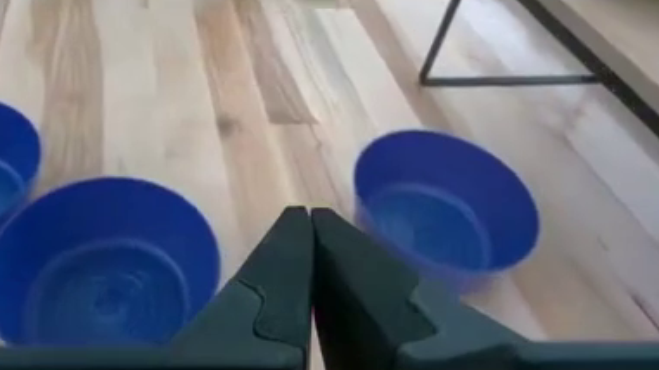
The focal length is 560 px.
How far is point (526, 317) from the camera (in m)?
0.341
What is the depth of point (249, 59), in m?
0.509
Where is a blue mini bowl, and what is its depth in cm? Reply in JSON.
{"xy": [447, 210], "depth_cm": 39.5}
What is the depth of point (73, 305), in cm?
30.8
